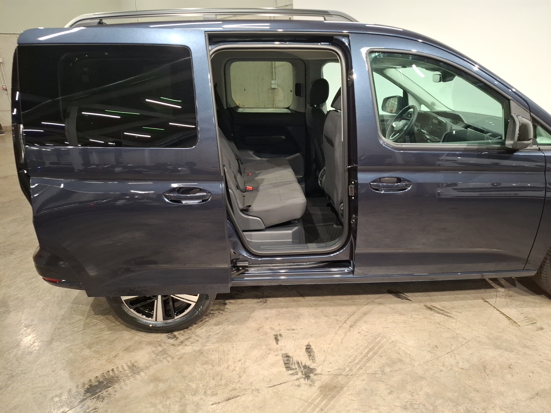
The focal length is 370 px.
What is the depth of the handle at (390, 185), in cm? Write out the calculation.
Edge pixels: (369, 184), (411, 184)
True size ≈ 23.6 cm
Apparent size = 411 − 369 = 42 px
Distance = focal length × true size ÷ apparent size = 370 × 23.6 ÷ 42 = 207.9 cm
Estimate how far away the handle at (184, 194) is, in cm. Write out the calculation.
Edge pixels: (163, 195), (210, 195)
True size ≈ 24.5 cm
Apparent size = 210 − 163 = 47 px
Distance = focal length × true size ÷ apparent size = 370 × 24.5 ÷ 47 = 192.9 cm
